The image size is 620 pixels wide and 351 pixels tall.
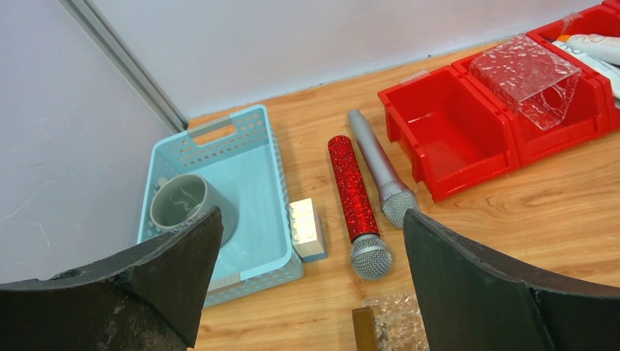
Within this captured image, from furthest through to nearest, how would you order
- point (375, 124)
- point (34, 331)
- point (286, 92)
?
point (286, 92), point (375, 124), point (34, 331)

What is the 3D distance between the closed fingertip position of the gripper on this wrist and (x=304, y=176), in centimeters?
37.7

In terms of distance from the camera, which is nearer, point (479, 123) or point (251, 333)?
point (251, 333)

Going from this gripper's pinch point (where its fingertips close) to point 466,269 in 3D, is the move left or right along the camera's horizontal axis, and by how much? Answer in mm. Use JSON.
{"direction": "right", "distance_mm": 44}

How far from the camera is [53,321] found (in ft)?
0.174

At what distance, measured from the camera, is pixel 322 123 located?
588 mm

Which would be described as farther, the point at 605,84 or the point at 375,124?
the point at 375,124

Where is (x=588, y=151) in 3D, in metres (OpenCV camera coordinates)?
(0.369, -0.037, 0.423)

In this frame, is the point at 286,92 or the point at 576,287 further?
the point at 286,92

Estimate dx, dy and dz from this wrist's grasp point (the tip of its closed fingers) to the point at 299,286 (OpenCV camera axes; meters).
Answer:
(-0.020, 0.126, 0.269)

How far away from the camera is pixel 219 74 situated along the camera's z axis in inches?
25.37

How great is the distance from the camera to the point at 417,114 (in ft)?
1.702

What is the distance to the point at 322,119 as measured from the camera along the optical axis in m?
0.596

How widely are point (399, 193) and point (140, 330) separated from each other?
363 mm

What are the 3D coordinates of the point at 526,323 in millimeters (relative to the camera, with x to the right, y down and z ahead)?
(44, 30, 65)

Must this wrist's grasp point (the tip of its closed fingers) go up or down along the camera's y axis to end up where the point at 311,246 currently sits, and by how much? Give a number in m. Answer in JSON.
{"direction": "down", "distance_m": 0.068}

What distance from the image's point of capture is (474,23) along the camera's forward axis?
59.3 cm

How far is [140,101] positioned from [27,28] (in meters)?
0.208

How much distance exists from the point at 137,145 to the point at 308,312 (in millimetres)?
449

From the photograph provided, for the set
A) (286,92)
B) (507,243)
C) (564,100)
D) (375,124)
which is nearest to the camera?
(507,243)

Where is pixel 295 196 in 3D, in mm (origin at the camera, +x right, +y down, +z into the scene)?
(-32, 29, 507)

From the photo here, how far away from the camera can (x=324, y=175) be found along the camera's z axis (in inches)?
20.30

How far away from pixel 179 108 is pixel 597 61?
0.737 m

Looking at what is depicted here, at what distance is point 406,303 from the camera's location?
0.335 meters

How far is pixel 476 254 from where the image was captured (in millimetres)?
93

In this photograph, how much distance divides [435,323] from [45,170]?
1.673ft

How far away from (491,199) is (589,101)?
17.3 cm
